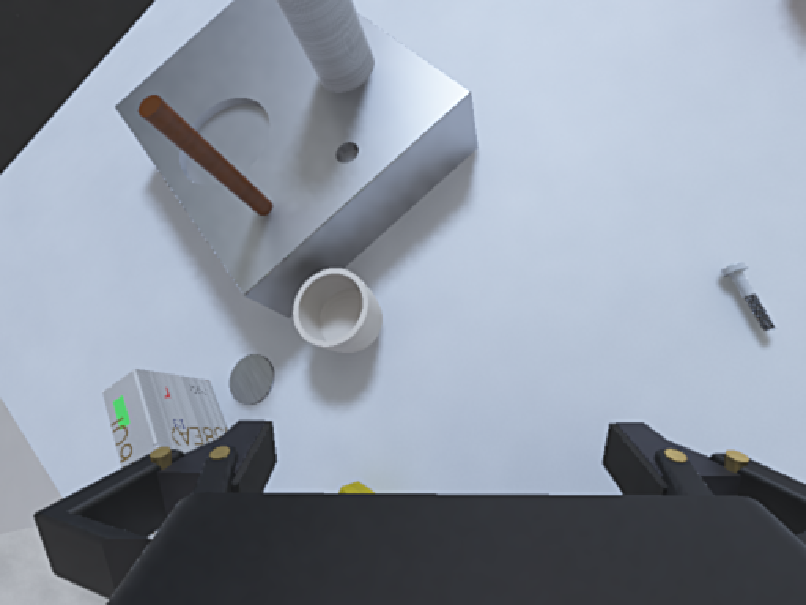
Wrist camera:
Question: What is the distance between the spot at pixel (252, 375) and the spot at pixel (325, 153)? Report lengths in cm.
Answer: 10.6

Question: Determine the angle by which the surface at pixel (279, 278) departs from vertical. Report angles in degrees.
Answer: 1

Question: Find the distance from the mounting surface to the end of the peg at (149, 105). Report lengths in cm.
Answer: 5.9

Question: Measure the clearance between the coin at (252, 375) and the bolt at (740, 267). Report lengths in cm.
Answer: 18.6

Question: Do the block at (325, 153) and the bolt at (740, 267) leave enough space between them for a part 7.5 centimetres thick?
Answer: Yes.

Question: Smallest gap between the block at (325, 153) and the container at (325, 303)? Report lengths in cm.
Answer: 0.7

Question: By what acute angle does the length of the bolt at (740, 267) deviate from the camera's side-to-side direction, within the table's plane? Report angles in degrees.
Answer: 76

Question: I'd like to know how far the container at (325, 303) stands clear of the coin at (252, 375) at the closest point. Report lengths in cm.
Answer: 2.8

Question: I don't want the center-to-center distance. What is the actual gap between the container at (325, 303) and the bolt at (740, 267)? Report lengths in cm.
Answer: 13.1

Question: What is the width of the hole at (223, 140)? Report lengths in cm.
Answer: 4.9

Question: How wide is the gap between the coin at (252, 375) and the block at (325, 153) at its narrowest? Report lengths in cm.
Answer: 2.1

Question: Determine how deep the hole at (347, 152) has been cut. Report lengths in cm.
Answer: 0.5

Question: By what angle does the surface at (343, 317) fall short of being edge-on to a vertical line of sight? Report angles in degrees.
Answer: 90

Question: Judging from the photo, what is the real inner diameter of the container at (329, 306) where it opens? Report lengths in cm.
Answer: 2.8

